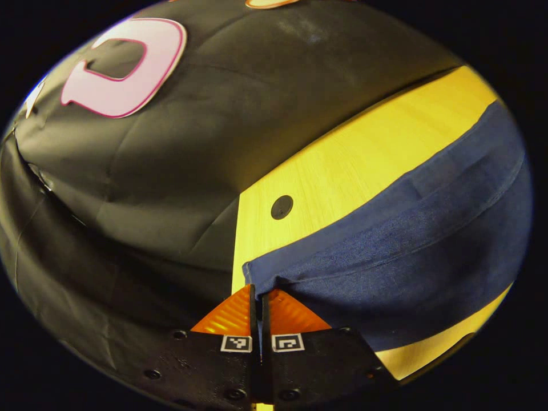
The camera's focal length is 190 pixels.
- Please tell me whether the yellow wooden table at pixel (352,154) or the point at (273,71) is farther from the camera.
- the yellow wooden table at pixel (352,154)
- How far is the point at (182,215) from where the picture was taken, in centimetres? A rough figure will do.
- 49 cm
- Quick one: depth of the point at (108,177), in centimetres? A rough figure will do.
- 33 cm
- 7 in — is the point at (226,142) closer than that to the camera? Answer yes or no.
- no
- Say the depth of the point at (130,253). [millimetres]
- 475 mm
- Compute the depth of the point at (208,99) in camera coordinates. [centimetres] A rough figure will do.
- 26 cm
